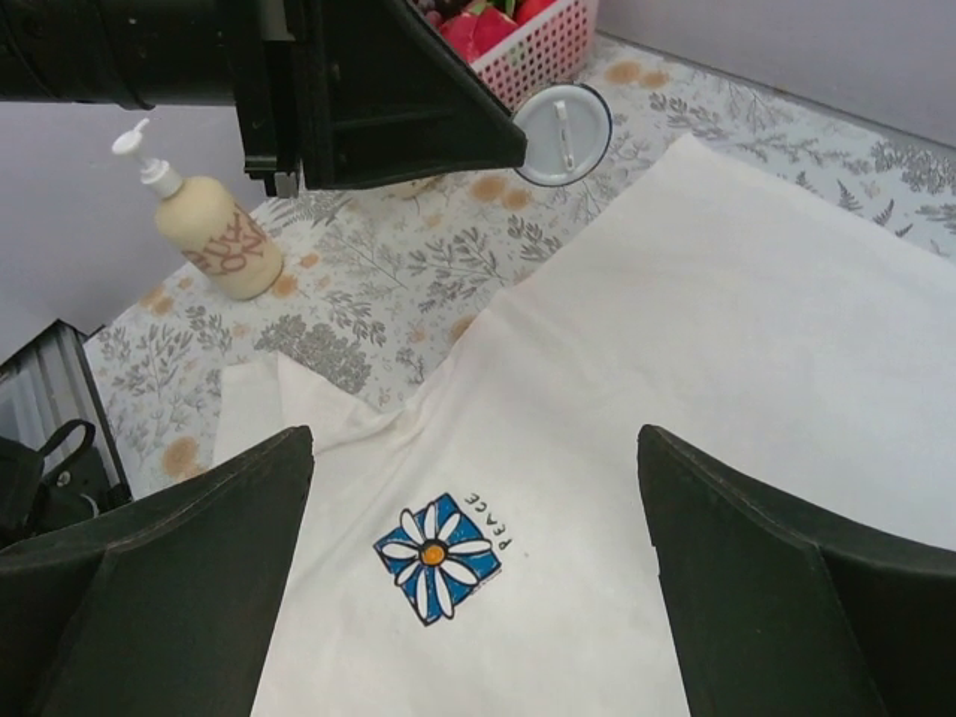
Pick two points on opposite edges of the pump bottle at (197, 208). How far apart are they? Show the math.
True span: about 7.5 cm
Edges: (167, 238), (222, 184)
Apparent span = sqrt((222 - 167)^2 + (238 - 184)^2) = 77 px
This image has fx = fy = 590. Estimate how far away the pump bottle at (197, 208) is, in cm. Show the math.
Depth = focal length * true span / apparent span = 590 * 7.5 / 77 = 57.5 cm
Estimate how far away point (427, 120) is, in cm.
21.2
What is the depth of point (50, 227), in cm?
66.7
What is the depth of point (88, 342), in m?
0.698
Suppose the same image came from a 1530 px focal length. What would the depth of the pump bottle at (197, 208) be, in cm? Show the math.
Depth = focal length * true span / apparent span = 1530 * 7.5 / 77 = 149.0 cm
